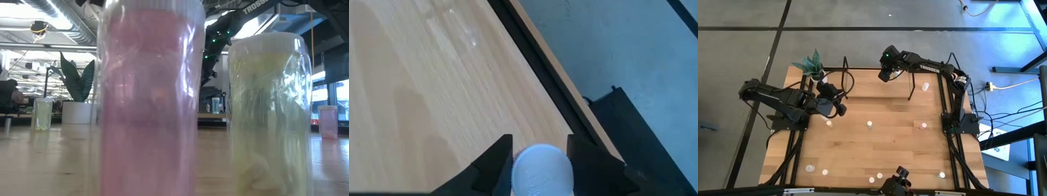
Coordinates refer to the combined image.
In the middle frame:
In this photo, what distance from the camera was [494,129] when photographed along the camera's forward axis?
0.603 feet

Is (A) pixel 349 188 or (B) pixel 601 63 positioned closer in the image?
(A) pixel 349 188

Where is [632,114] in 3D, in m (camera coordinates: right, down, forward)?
(0.272, 0.042, 0.589)

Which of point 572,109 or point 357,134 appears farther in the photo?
point 572,109

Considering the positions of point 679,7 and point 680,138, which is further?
point 679,7

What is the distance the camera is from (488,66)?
0.197 metres

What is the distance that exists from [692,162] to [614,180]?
1442mm

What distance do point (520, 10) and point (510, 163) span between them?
0.202 meters

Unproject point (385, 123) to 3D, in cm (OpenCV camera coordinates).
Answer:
(-10.6, 2.0, 17.4)

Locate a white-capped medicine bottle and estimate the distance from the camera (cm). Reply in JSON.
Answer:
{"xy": [542, 179], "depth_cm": 8.8}

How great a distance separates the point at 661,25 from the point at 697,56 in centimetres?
27.1

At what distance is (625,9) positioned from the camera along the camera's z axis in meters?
1.383

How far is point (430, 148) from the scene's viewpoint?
0.571 feet

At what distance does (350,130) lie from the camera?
0.170 metres

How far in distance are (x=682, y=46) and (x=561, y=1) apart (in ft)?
2.459

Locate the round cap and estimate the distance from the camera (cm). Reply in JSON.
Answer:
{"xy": [518, 177], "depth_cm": 8.7}

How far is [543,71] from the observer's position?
216 millimetres

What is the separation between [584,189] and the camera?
0.079 meters

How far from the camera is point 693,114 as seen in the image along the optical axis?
1274 mm
